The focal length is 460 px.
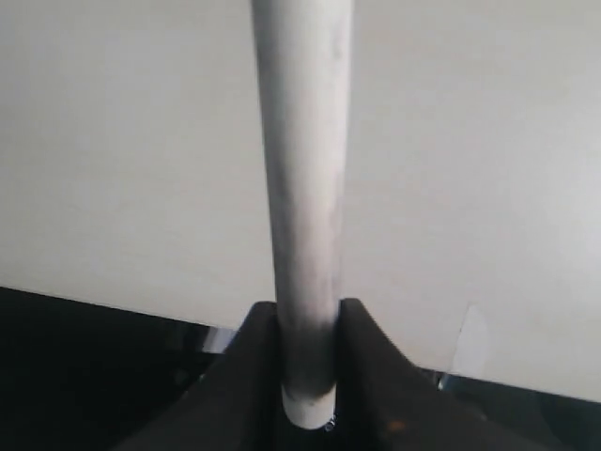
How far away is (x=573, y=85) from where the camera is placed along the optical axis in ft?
0.766

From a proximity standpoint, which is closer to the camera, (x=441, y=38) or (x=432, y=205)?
(x=441, y=38)

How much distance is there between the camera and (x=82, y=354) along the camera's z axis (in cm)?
26.3

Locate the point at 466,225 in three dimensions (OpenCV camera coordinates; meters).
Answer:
(0.090, 0.009, 0.252)

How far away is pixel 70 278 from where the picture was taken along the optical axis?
253 millimetres

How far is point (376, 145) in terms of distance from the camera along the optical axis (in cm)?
23.8

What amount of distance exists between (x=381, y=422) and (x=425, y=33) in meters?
0.199

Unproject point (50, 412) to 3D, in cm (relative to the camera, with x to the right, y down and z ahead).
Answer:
(-14.4, 11.8, 26.9)

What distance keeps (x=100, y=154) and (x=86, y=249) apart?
0.173 ft

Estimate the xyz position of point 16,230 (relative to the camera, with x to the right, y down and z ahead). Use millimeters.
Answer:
(-149, 12, 246)

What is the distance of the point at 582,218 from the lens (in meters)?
0.253

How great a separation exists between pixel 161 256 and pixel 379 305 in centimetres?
12.3

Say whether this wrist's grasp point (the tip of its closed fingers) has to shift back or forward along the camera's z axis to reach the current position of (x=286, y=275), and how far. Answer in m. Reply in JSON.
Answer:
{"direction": "back", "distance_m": 0.024}

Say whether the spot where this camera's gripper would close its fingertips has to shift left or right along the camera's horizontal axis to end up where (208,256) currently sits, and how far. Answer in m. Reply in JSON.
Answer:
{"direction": "left", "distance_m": 0.051}

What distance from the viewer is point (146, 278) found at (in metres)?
0.254

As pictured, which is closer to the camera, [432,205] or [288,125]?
[288,125]

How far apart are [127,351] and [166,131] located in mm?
127

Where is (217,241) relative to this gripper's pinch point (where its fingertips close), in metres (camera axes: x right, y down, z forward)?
(-0.046, -0.015, 0.130)

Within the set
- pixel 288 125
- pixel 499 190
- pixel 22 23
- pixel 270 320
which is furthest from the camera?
pixel 499 190

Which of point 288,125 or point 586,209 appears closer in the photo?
point 288,125

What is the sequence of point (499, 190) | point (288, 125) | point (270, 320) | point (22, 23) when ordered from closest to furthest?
point (288, 125)
point (270, 320)
point (22, 23)
point (499, 190)

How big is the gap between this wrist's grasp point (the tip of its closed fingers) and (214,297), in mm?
146

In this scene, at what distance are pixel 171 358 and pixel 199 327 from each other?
25mm

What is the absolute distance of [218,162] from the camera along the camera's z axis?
23.9 cm

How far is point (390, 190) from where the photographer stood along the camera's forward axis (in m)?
0.244

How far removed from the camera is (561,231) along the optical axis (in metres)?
0.255

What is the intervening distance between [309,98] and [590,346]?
278 millimetres
